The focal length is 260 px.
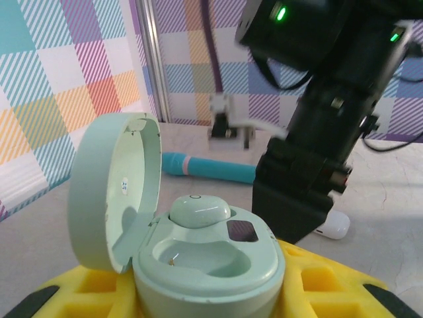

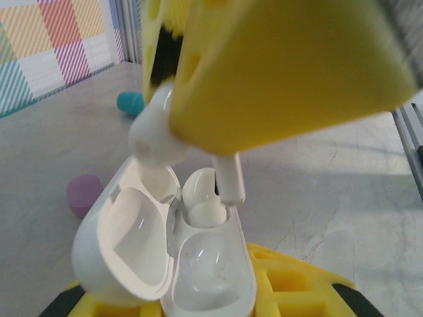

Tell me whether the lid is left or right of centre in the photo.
left
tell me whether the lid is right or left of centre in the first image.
left
